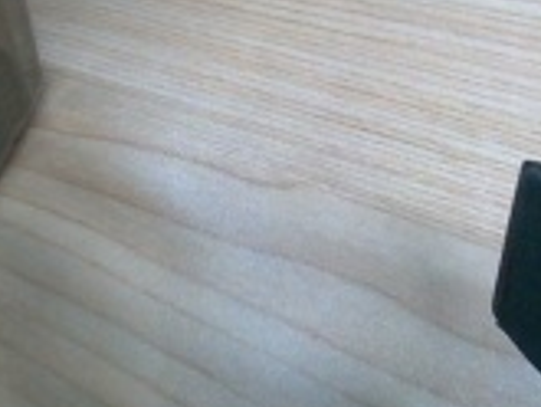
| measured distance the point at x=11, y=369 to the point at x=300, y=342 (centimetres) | 5.4 |
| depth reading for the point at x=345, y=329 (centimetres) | 13.5 |
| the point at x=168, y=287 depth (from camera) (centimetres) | 13.9 |
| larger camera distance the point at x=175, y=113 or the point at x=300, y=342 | point at x=175, y=113 |
